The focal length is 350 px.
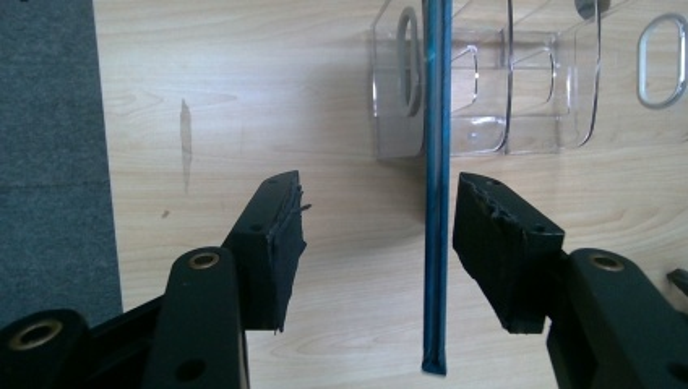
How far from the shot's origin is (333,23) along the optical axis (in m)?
0.374

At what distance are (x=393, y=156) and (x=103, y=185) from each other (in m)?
0.878

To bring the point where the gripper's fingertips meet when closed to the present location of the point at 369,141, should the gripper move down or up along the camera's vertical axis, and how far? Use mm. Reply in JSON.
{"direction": "up", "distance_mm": 64}

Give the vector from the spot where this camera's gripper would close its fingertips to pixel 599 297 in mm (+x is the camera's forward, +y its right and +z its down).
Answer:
(-53, 33, 11)

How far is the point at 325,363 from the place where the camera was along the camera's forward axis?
39.9 cm

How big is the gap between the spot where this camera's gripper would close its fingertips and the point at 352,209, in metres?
0.278

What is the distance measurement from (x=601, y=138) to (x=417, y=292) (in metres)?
0.304

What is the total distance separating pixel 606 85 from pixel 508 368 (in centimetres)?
37.8

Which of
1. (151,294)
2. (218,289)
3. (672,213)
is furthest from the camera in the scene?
(672,213)

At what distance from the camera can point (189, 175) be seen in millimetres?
358

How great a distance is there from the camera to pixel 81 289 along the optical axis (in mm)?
945

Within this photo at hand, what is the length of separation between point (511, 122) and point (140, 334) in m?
0.439

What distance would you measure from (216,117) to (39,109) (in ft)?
2.790

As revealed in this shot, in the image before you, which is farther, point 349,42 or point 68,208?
point 68,208

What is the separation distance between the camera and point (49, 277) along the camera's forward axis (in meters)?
0.928

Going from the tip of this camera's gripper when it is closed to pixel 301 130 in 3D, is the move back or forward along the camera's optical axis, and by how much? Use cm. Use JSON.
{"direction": "forward", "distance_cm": 26.2}

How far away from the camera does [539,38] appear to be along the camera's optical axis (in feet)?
1.364

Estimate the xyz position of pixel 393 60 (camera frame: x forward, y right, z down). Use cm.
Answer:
(38.7, 5.6, -14.7)

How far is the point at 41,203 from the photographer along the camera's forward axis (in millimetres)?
908

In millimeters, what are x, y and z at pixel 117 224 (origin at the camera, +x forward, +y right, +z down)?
(350, -225, 31)

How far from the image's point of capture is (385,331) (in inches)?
16.08

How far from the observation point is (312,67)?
373 mm

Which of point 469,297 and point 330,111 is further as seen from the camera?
point 469,297

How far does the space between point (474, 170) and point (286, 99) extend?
0.231 meters

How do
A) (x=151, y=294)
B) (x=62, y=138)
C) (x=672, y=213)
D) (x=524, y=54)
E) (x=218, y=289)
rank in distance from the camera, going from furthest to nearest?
(x=62, y=138)
(x=672, y=213)
(x=524, y=54)
(x=151, y=294)
(x=218, y=289)

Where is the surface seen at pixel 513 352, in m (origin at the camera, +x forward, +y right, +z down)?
(0.441, 0.216, 0.201)

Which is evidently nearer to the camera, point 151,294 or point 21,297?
point 151,294
